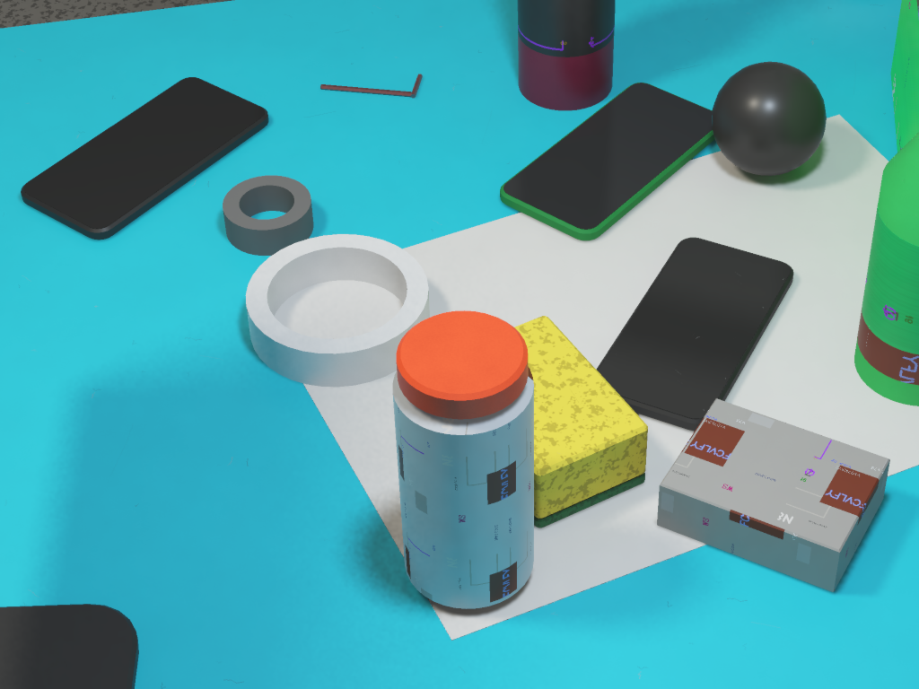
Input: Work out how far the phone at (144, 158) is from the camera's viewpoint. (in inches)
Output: 45.3
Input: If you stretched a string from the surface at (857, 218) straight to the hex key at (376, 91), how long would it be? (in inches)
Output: 12.4
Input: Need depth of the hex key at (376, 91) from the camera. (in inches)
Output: 47.5
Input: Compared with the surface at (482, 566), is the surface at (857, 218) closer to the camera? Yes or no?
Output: No
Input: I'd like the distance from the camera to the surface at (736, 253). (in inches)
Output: 42.1
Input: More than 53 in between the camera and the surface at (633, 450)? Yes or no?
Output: No
